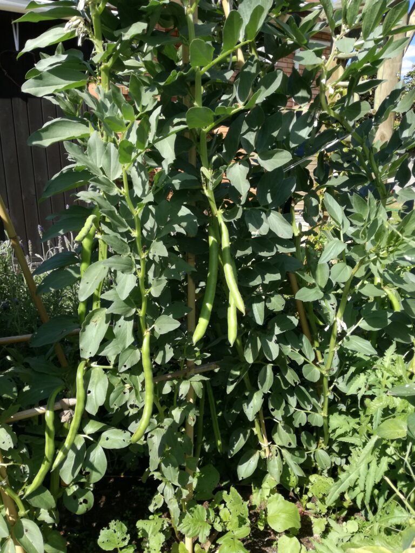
How much distance lies between the spot at (177, 342) and the thick green stem at (333, 352), point to point? Answer: 0.32 m
What is the depth value of the thick green stem at (333, 352)? Answer: 1.46 m
What distance is the bamboo cane at (72, 400) from the camera at? Answer: 1.31 m
